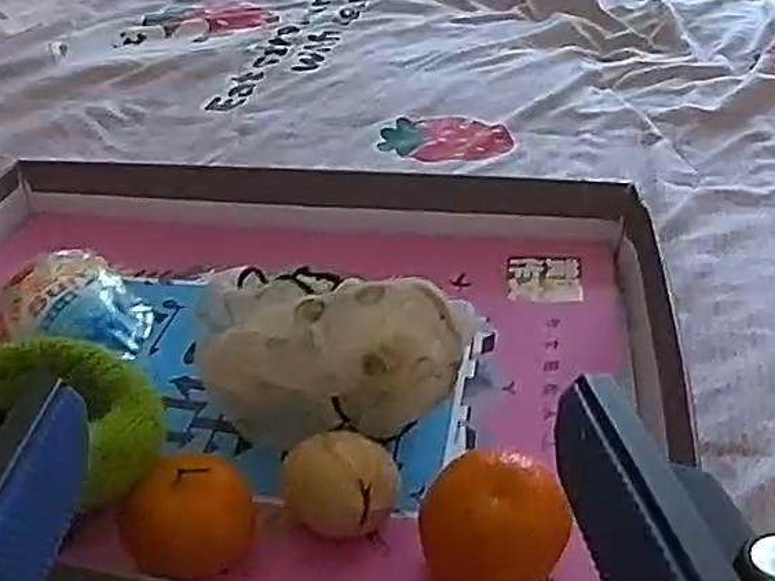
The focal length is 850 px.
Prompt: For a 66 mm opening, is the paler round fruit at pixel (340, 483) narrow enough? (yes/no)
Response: Yes.

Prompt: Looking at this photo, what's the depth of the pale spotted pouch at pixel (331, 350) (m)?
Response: Approximately 0.236 m.

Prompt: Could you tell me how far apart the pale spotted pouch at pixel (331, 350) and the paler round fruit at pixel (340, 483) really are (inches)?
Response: Approximately 1.5 in.

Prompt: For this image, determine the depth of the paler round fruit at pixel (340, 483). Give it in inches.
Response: Approximately 8.5 in.

